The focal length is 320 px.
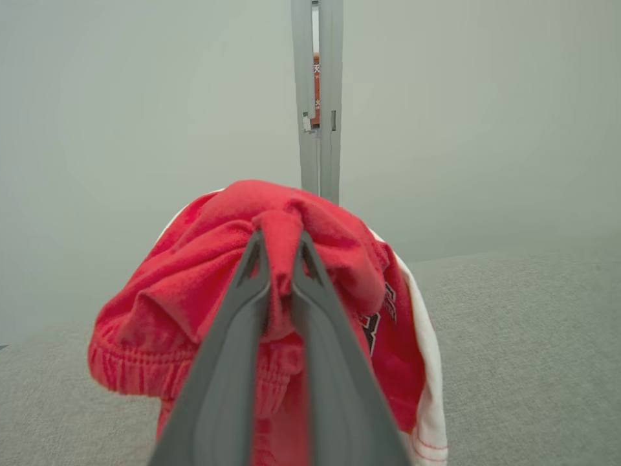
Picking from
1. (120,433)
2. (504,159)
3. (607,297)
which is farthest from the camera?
(504,159)

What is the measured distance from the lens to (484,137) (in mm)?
632

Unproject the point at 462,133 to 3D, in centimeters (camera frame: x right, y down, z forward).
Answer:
(28.2, -18.7, 61.8)

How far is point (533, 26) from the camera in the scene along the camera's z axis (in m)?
0.55

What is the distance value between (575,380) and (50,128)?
0.71 meters

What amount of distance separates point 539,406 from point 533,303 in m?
0.13

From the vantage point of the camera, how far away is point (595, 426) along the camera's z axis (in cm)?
22.5

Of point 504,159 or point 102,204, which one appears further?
point 504,159

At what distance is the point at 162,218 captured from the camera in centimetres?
57.6

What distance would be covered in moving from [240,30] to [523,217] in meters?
0.70

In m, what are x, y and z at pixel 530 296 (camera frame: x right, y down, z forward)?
(0.222, 0.063, 0.345)

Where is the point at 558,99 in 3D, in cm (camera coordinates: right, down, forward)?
(46.4, -25.1, 62.4)

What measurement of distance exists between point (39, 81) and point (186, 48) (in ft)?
0.78

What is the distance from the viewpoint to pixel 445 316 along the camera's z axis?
0.32 m

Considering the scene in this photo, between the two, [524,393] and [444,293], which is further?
[444,293]

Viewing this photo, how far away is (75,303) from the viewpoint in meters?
0.62

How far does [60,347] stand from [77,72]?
1.330ft

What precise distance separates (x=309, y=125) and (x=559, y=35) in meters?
0.46

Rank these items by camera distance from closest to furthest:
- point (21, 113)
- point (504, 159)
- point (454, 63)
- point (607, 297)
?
point (607, 297) → point (21, 113) → point (454, 63) → point (504, 159)

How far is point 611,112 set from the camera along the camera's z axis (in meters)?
0.66

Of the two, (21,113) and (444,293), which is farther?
(21,113)

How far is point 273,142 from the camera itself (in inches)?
21.85

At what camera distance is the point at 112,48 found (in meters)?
0.43
